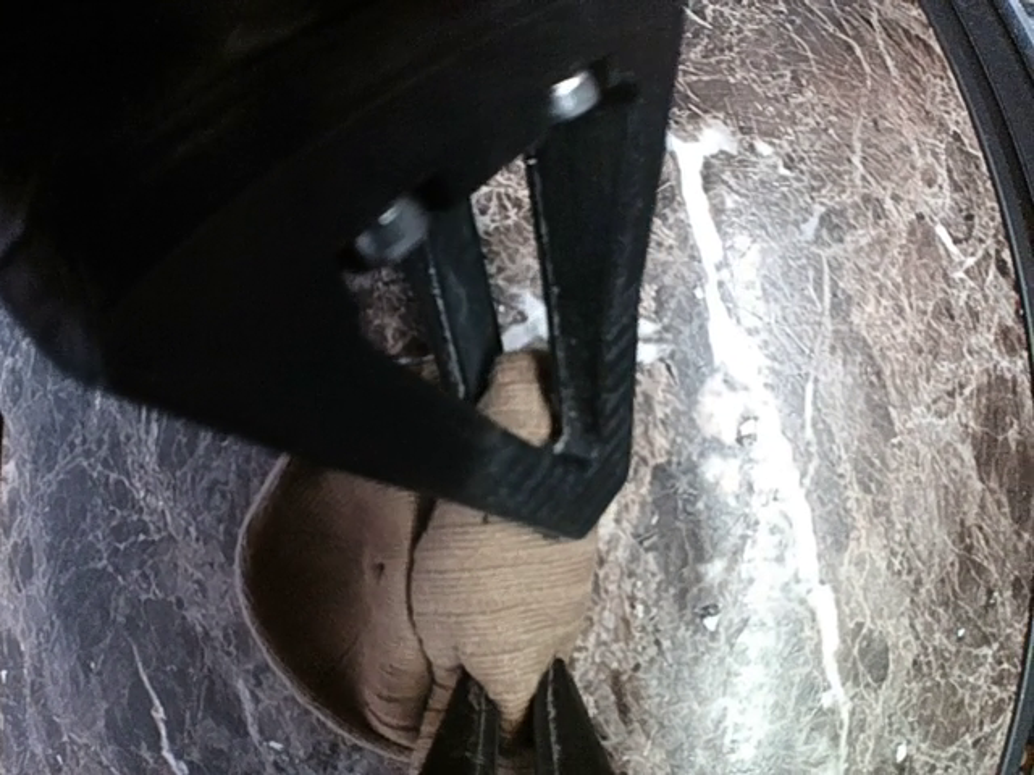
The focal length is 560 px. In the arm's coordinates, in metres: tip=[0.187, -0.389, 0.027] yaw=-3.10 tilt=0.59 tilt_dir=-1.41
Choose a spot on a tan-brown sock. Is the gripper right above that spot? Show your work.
Tan-brown sock: pixel (501, 593)
Going straight down, the gripper lands at: (516, 678)
Error right in the image: about -0.001 m
Error up in the image: about 0.019 m
Image right, in the arm's axes = (cos(yaw), sin(yaw)) = (cos(-3.10), sin(-3.10)) = (-0.999, -0.042)
Image up, in the arm's axes = (-sin(yaw), cos(yaw)) = (0.042, -0.999)
Move = error right * image right + error up * image up = -0.001 * (-0.999, -0.042) + 0.019 * (0.042, -0.999) = (0.002, -0.019) m
Target = tip + move = (0.187, -0.389) + (0.002, -0.019) = (0.189, -0.408) m
Length of the move = sqrt(0.002^2 + (-0.019)^2) = 0.019 m
Lined up (within 0.02 m)? 0.019 < 0.02, so yes
